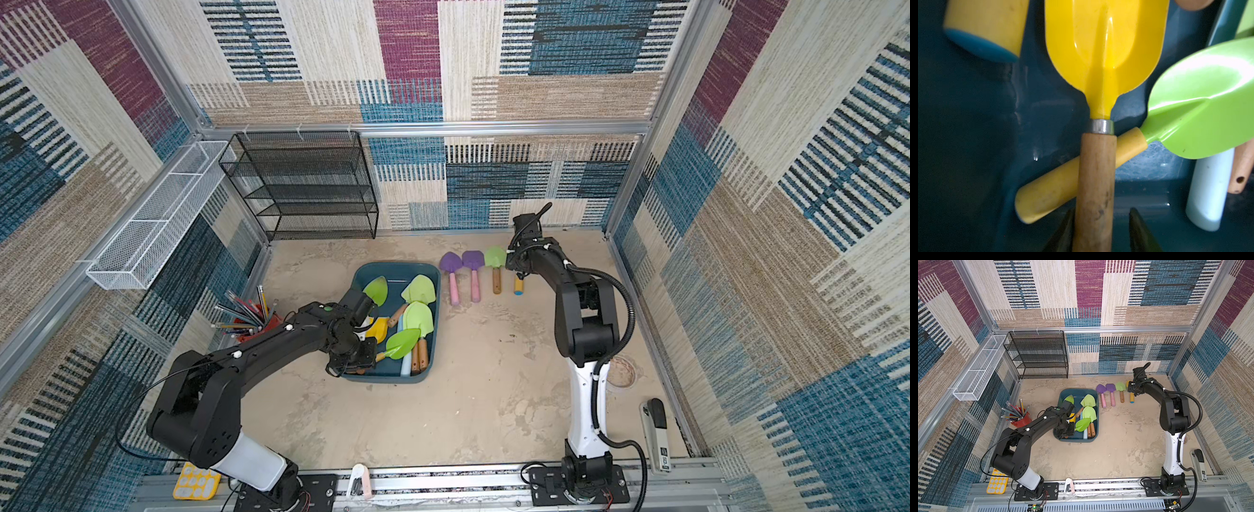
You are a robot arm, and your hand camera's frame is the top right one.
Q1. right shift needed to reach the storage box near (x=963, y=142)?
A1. No.

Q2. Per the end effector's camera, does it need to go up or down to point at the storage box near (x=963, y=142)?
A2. Up.

